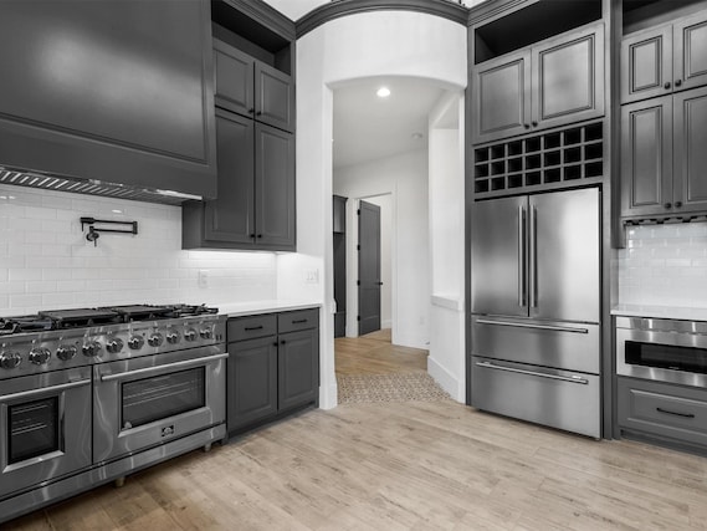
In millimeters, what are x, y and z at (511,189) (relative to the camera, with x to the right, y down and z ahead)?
(1268, -610, 3262)

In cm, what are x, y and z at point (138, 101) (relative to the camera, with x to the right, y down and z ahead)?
(-127, -97, 237)

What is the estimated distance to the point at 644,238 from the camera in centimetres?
323

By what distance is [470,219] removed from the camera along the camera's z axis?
346 centimetres

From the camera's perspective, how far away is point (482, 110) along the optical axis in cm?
344

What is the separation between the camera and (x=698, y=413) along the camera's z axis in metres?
2.59

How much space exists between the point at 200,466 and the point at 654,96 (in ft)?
12.9

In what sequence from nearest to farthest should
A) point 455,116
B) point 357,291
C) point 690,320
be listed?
point 690,320
point 455,116
point 357,291

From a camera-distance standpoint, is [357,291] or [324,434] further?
[357,291]

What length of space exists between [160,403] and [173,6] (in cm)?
246

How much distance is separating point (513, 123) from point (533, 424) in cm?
238

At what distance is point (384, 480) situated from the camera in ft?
7.58

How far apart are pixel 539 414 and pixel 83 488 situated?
2.96 metres

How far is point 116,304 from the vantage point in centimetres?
274

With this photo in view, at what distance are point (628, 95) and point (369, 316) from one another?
503 centimetres

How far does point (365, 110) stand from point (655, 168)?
9.19 feet

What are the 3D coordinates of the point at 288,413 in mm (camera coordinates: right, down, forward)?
(-522, 1192, 3254)

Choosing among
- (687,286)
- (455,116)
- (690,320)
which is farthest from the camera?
(455,116)

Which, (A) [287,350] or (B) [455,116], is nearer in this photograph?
(A) [287,350]

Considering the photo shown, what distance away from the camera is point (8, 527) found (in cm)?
187

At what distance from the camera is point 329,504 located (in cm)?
208

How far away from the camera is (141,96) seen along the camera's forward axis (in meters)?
2.38

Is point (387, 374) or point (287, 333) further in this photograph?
point (387, 374)
